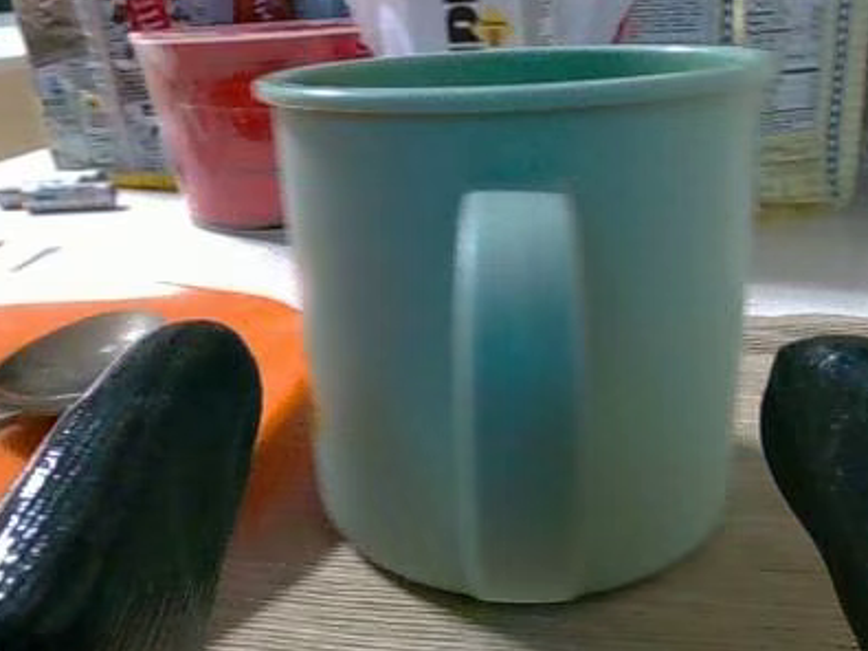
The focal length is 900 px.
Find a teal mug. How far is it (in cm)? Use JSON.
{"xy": [519, 223], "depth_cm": 10.6}
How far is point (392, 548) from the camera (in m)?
0.145
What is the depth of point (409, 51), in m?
0.329
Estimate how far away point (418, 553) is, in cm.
14.1
